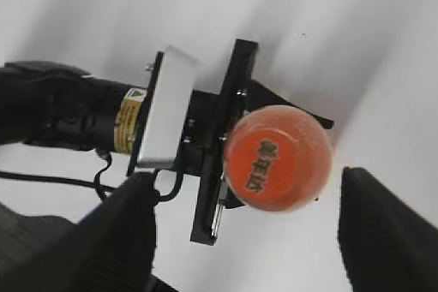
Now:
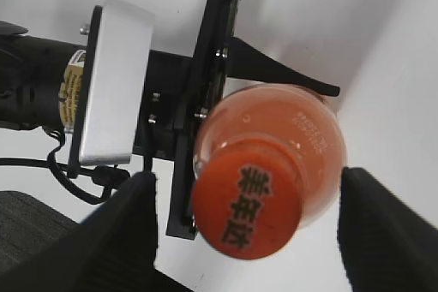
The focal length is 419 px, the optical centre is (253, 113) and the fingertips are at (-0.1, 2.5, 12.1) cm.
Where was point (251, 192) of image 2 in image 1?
[265, 155]
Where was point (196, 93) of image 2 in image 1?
[221, 123]
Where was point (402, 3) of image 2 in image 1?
[389, 58]
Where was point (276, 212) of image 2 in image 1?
[281, 169]
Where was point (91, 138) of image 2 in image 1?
[148, 145]
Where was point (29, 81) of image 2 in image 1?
[93, 110]
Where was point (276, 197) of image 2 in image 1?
[281, 159]
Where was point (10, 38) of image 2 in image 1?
[82, 76]
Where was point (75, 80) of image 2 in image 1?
[128, 110]
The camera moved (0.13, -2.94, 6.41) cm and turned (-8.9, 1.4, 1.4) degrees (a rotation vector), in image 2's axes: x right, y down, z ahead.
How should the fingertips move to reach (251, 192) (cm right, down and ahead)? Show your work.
Same point in image 1: (265, 155)
Lens distortion: small
Corrected for the turn = (265, 155) rotated by (8.9, -1.4, -1.4) degrees = (255, 90)
Parallax in y = 90 - 192 = -102 px
Pixels from centre = 90 - 113 = -23 px
Depth = (focal length * move down - pixels from centre * move ahead) / parallax = (419 * (-2.94) - (-23) * 6.41) / (-102) = (-1231.86 - (-147.43)) / (-102) = -1084.43 / (-102) = 10.6 cm
Right of the camera = (x - centre x) * depth / focal length = (251 - 253) * 10.6 / 419 = -0.1 cm
Down from the camera = (y - centre y) * depth / focal length = (192 - 113) * 10.6 / 419 = 2.0 cm
Offset = (right, down, depth) - fingertips = (-0.1, 2.0, 10.6) - (-0.1, 2.5, 12.1) = (0.0, -0.5, -1.5) cm
Is that point where the fingertips would close? maybe
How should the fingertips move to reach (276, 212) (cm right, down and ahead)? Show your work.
Same point in image 1: (281, 169)
Lens distortion: small
Corrected for the turn = (281, 169) rotated by (8.9, -1.4, -1.4) degrees = (271, 103)
Parallax in y = 103 - 212 = -109 px
Pixels from centre = 103 - 113 = -10 px
Depth = (focal length * move down - pixels from centre * move ahead) / parallax = (419 * (-2.94) - (-10) * 6.41) / (-109) = (-1231.86 - (-64.1)) / (-109) = -1167.76 / (-109) = 10.7 cm
Right of the camera = (x - centre x) * depth / focal length = (276 - 253) * 10.7 / 419 = 0.6 cm
Down from the camera = (y - centre y) * depth / focal length = (212 - 113) * 10.7 / 419 = 2.5 cm
Offset = (right, down, depth) - fingertips = (0.6, 2.5, 10.7) - (-0.1, 2.5, 12.1) = (0.7, 0.0, -1.4) cm
Is that point where the fingertips would close? yes
